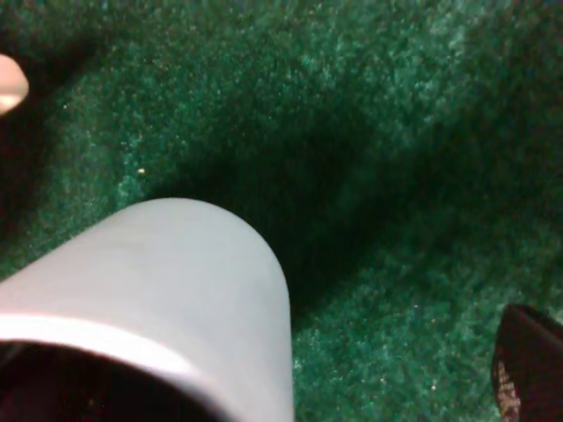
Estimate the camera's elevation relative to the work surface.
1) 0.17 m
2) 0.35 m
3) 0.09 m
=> 1) 0.17 m
